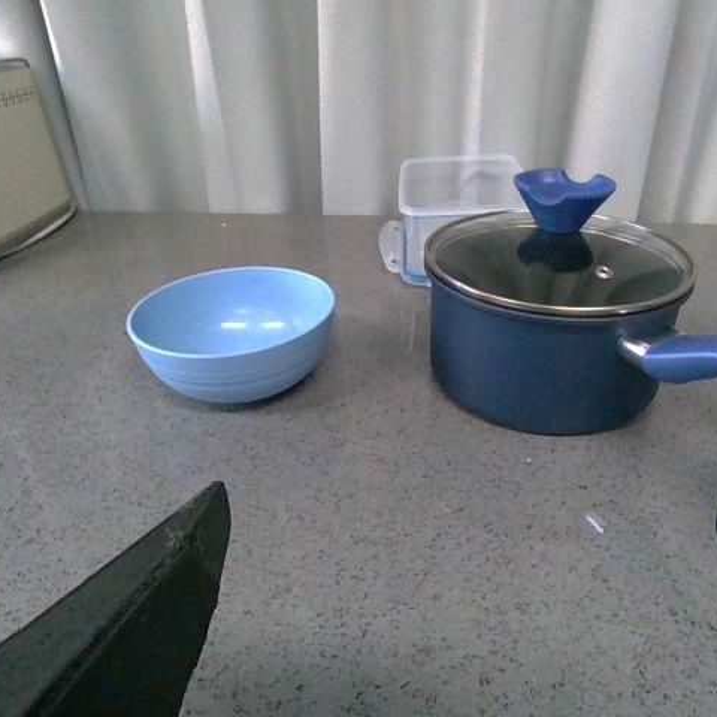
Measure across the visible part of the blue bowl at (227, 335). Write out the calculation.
Actual size ≈ 12.4 cm
Opposite edges: (129, 334), (329, 334)
Size in the image = 329 - 129 = 200 px
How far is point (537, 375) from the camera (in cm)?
34.3
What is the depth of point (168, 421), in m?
0.38
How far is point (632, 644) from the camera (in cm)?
24.7
